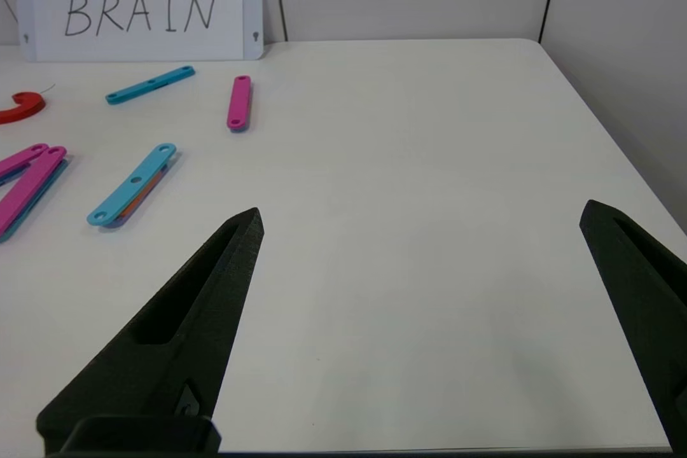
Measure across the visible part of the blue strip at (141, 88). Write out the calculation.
Real span ≈ 11.9 cm
Opposite edges: (107, 101), (193, 69)
Span in the image = √((193 - 107)² + (101 - 69)²) = 92 px
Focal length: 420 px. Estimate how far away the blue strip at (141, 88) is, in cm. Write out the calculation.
Depth = focal length · real span / span in the image = 420 · 11.9 / 92 = 54.3 cm
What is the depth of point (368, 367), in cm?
24.6
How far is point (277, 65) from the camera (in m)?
0.595
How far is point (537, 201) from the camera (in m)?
0.354
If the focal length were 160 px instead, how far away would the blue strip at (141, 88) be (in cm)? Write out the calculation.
Depth = focal length · real span / span in the image = 160 · 11.9 / 92 = 20.7 cm
